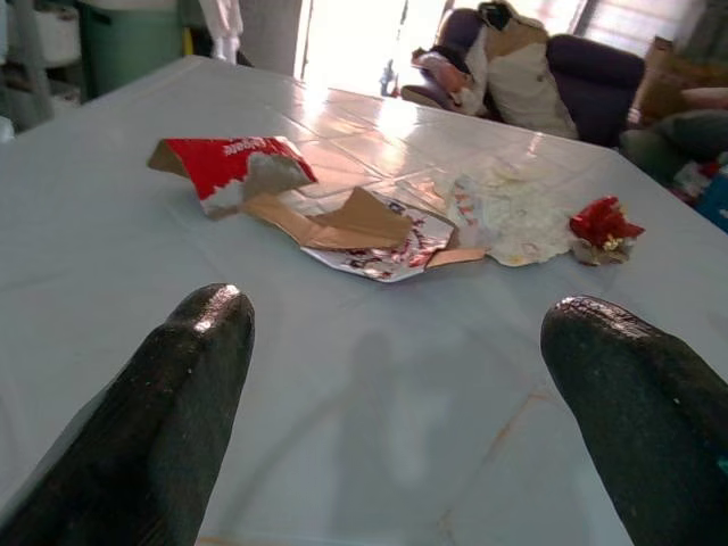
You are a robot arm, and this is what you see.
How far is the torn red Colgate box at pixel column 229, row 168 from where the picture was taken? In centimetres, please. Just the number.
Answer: 33.9
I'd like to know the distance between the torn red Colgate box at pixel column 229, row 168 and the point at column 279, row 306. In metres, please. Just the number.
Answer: 0.130
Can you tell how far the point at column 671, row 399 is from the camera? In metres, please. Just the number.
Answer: 0.067
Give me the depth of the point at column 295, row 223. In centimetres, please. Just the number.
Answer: 32.5
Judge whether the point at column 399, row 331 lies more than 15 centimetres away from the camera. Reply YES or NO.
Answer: YES
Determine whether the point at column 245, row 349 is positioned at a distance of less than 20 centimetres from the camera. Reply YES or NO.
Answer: YES
